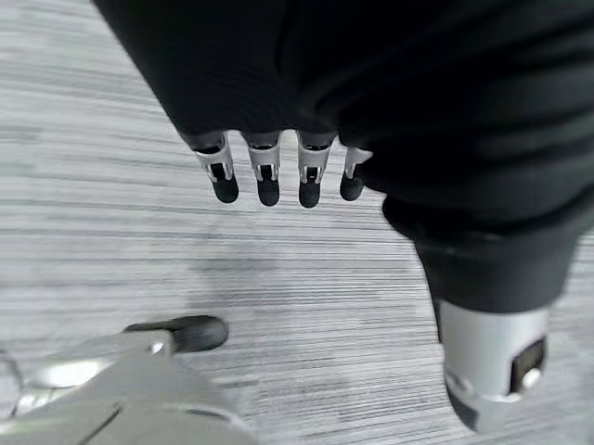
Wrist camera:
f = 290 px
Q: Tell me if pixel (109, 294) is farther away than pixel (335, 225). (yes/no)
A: no
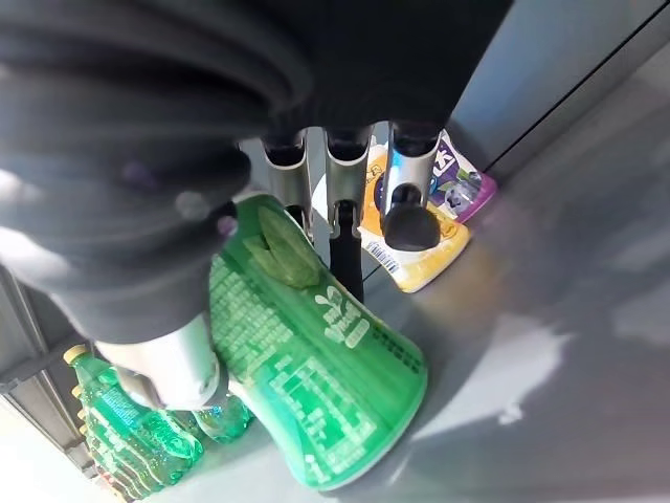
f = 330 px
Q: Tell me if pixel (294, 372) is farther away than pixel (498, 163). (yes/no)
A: no
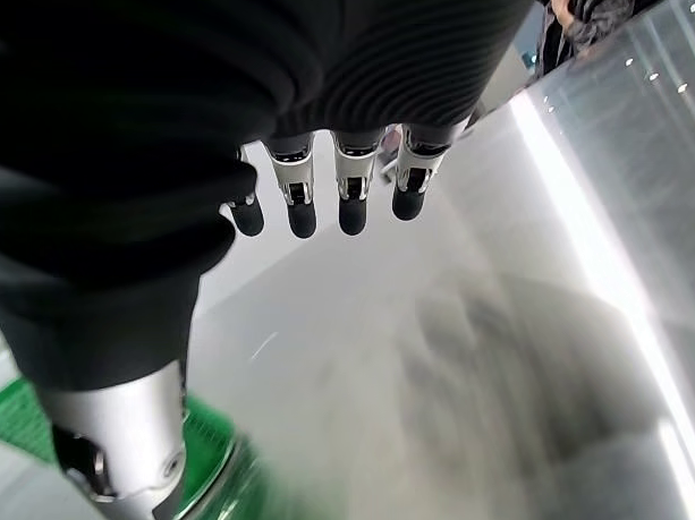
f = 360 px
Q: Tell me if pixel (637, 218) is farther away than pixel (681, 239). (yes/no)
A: yes
